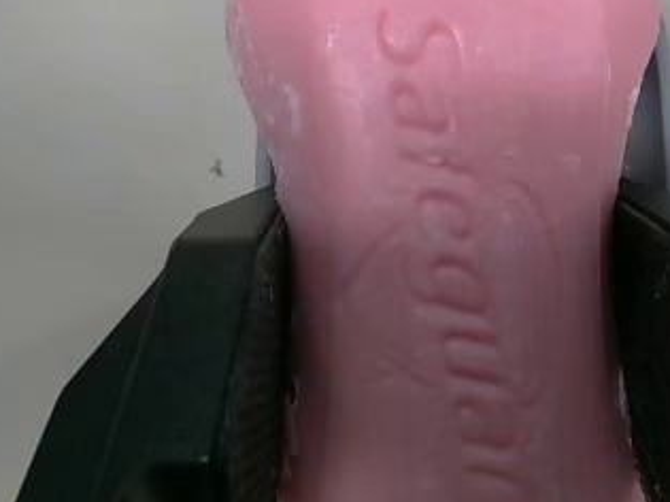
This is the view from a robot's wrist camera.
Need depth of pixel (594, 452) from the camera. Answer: 3.2 inches
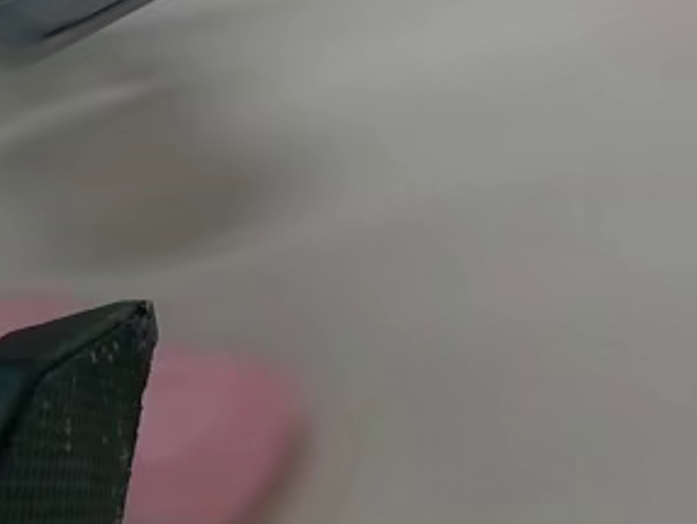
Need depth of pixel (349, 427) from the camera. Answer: 8.3 inches
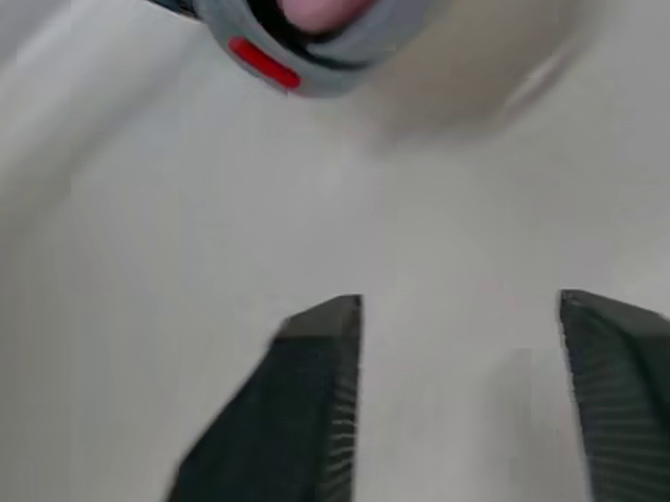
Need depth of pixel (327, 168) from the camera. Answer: 7.0 inches
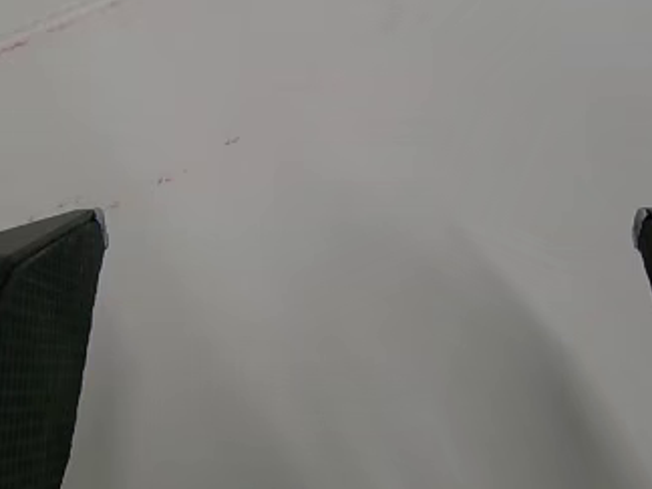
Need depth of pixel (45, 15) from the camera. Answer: 7.2 inches
